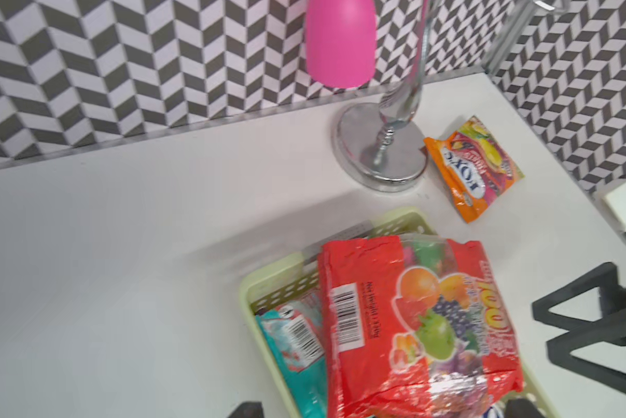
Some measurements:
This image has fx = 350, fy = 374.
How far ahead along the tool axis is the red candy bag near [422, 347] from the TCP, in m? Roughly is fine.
The approach-axis offset between the TCP and the red candy bag near [422, 347] is 0.14 meters.
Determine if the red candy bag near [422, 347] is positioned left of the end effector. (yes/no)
no
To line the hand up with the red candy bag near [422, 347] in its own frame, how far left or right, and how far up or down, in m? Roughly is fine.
To center the red candy bag near [422, 347] on the tool axis, the gripper moves 0.05 meters to the right and 0.14 meters down.
